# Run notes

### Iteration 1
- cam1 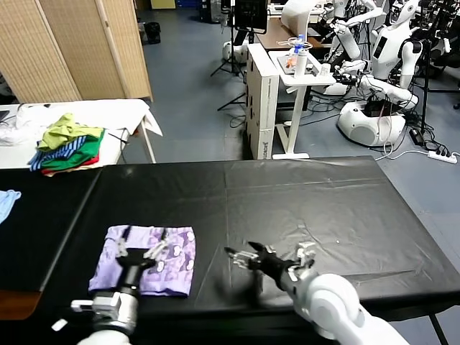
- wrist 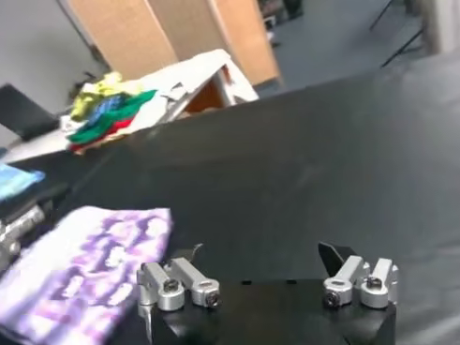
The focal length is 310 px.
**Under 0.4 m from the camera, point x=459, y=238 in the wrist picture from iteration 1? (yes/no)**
yes

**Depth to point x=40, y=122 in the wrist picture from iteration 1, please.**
1.46 m


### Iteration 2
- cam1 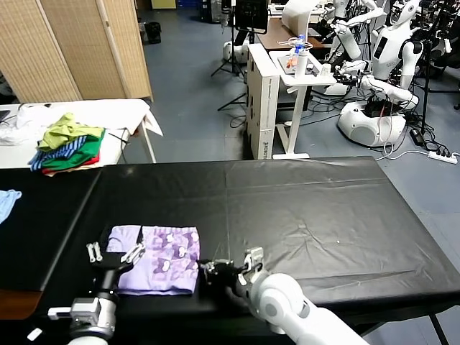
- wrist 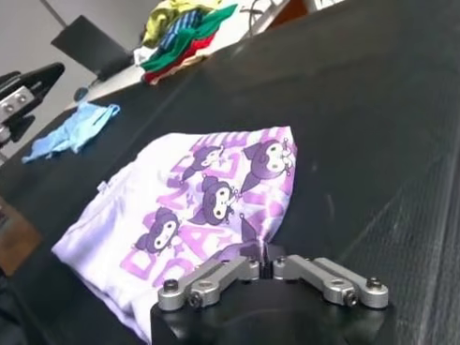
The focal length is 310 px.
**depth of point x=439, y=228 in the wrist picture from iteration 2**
0.17 m

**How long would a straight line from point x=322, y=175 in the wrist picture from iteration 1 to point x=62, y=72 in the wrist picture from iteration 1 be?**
4.07 m


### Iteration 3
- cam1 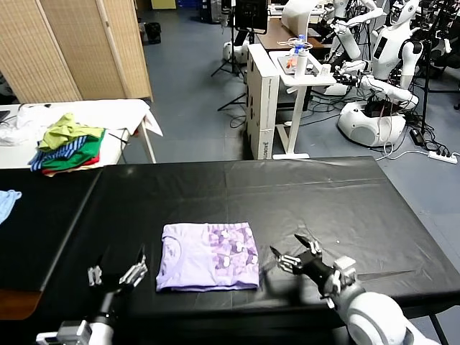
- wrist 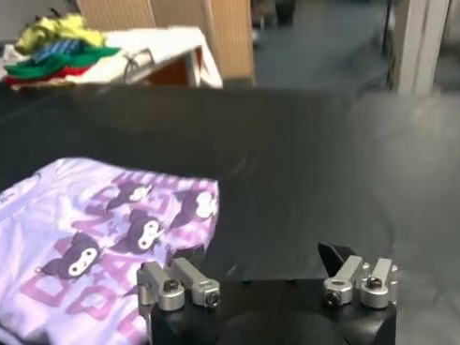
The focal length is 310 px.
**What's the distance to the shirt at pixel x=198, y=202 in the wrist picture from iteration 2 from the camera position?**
0.27 m

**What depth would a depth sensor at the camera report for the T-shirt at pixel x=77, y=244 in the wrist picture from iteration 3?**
0.29 m

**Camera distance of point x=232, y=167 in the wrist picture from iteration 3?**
0.41 m

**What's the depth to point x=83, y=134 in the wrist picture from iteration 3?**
0.57 m

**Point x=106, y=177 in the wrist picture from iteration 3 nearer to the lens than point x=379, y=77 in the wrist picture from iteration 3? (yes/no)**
yes

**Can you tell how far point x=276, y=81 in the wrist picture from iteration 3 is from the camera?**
2.80 m

